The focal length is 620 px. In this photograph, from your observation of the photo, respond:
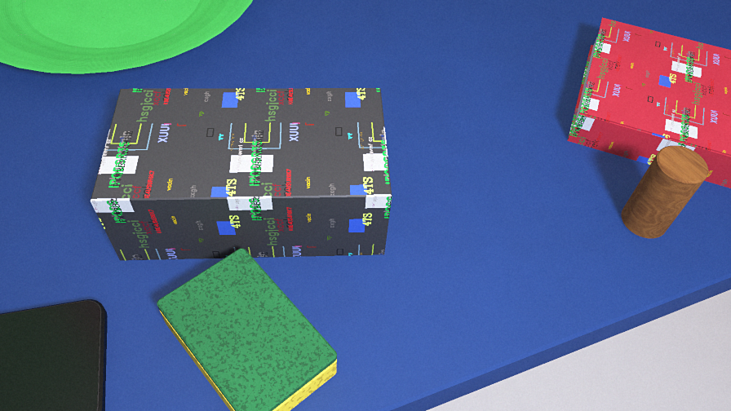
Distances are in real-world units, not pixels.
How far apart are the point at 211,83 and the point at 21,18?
0.174 meters

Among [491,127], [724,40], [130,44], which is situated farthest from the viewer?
[724,40]

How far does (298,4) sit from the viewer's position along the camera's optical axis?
0.542 metres

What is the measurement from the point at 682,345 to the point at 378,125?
35.17 inches

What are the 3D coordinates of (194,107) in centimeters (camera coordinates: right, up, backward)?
(-10.3, 5.9, -37.4)

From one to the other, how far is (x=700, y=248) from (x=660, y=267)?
0.035 m

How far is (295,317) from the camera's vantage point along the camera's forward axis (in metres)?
0.331

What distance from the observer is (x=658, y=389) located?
38.94 inches

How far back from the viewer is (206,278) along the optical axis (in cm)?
34.3

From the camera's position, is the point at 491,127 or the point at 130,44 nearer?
the point at 491,127

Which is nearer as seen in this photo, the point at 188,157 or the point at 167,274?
the point at 188,157

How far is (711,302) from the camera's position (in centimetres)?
109.2

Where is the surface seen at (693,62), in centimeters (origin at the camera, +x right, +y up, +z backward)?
(25.1, 11.0, -47.4)

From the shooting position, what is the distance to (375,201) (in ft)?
1.124

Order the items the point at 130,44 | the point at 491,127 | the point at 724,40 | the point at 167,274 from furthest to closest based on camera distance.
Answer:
1. the point at 724,40
2. the point at 130,44
3. the point at 491,127
4. the point at 167,274

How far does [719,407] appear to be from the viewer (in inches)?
38.41

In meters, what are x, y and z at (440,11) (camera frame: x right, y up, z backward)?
(0.067, 0.171, -0.546)

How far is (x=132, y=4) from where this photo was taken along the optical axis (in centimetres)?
52.4

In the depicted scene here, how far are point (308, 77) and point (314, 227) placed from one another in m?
0.170

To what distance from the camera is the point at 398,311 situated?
364 mm

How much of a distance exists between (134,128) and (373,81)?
7.70 inches

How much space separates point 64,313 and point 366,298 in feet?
0.556
